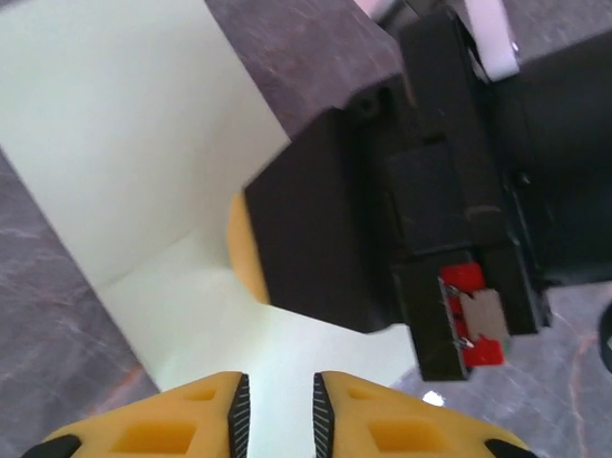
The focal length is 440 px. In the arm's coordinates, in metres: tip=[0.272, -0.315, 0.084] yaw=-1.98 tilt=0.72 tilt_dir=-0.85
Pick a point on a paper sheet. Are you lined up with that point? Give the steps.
Paper sheet: at (108, 85)
Where the gripper would land if it went straight down: (215, 358)
Offset right in the picture ≈ -0.042 m
Offset up in the picture ≈ 0.100 m
Picture right, in the arm's axes = (cos(yaw), sin(yaw)) = (cos(-1.98), sin(-1.98)) = (-0.398, -0.917)
Picture up, in the arm's axes = (-sin(yaw), cos(yaw)) = (0.917, -0.398)
Move = offset right * picture right + offset up * picture up = -0.042 * (-0.398, -0.917) + 0.100 * (0.917, -0.398) = (0.108, -0.001) m
Target = tip + move = (0.272, -0.315) + (0.108, -0.001) = (0.380, -0.316) m
Distance to move = sqrt(0.108^2 + (-0.001)^2) = 0.108 m
Lined up (within 0.02 m)? 0.108 >= 0.02, so no
